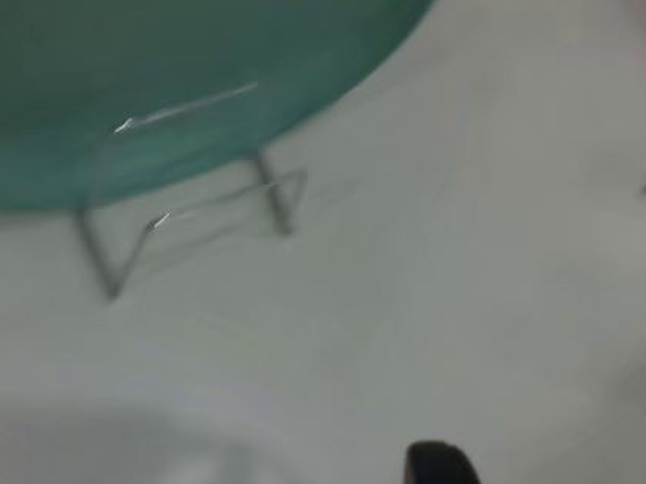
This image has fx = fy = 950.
the depth at the surface at (590, 33) in cm? Tell me briefly.
I'd estimate 49.1cm.

Point to the rack.
(196, 207)

Compute the depth of the surface at (522, 311) in camera coordinates. Report lengths in cm. Tell me briefly.
45.4cm, roughly.

